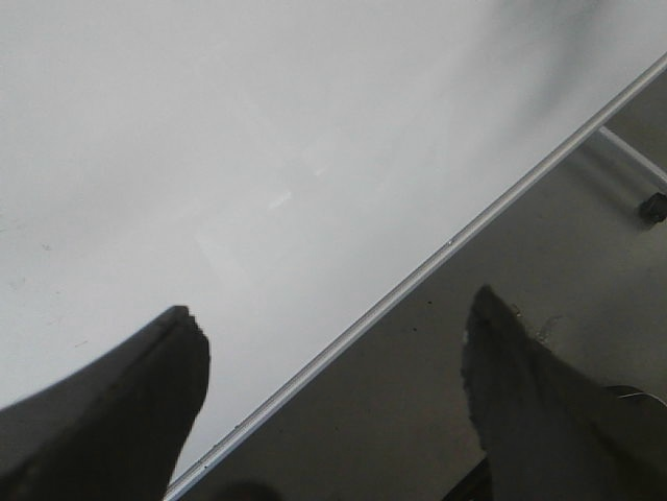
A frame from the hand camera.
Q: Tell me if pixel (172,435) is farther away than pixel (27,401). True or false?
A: True
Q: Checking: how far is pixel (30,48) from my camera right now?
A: 242 millimeters
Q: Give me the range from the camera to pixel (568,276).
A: 1164 millimeters
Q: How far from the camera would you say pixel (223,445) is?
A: 418 millimeters
